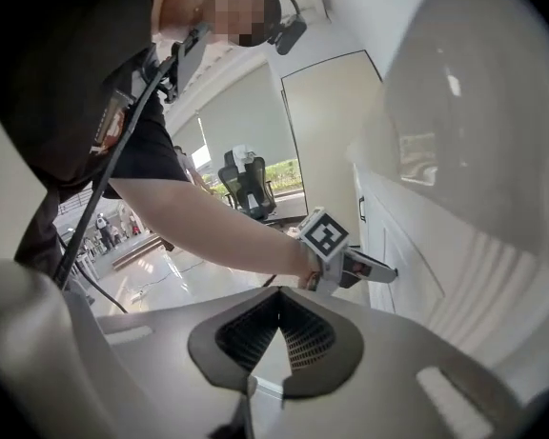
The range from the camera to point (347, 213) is 115.5cm.
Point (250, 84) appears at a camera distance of 180.1cm.
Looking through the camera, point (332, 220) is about 21.6cm away.
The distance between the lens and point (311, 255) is 23.3cm.
